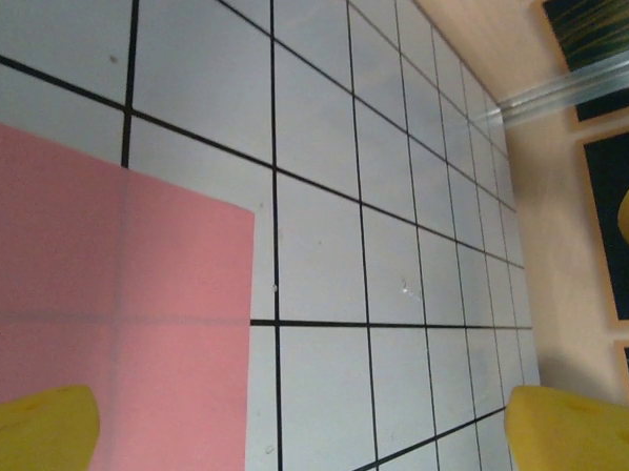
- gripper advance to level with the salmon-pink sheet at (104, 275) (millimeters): 87
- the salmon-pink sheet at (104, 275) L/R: left
